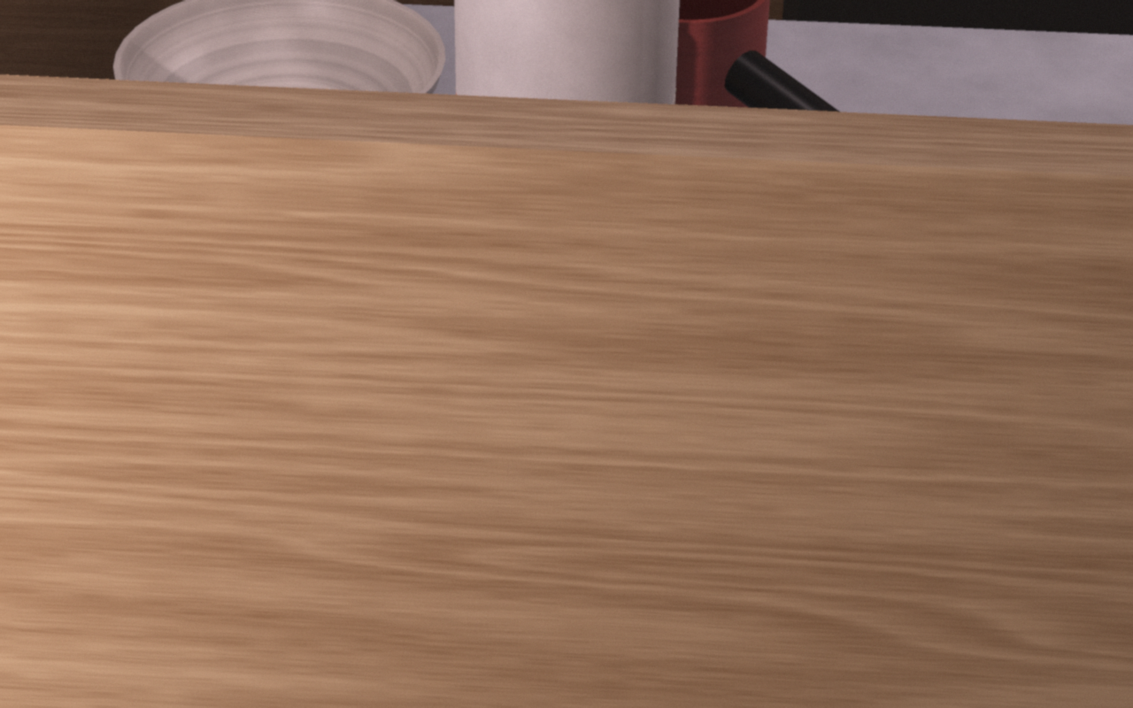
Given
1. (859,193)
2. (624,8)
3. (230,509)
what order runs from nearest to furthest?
(859,193) < (230,509) < (624,8)

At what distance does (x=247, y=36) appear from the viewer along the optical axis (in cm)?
125.5

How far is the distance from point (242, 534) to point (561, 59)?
0.404m

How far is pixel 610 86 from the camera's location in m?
0.890

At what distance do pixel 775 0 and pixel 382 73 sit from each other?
6.604 feet

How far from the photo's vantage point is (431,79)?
3.848ft

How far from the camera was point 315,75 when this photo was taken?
1.250 m

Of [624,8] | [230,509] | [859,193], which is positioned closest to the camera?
[859,193]

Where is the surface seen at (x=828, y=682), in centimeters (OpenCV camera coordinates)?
(5.9, 7.4, 52.5)

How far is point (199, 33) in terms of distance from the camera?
1.243 meters

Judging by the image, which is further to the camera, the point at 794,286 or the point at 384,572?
the point at 384,572

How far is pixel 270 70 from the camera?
1.251m

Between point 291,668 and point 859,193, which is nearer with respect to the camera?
point 859,193

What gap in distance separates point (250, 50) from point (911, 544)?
817 millimetres

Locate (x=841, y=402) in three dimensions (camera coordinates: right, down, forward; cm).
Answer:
(5.6, 1.0, 48.0)

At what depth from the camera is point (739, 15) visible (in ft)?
3.647

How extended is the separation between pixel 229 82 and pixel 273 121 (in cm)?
79.9

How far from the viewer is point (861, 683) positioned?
20.66 inches

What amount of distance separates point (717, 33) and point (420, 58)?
0.604 ft

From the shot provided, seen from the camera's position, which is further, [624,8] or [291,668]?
[624,8]

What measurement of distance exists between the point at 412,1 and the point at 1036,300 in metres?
2.763

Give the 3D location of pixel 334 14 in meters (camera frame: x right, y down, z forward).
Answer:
(-0.125, -0.182, 1.257)

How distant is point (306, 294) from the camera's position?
474 mm
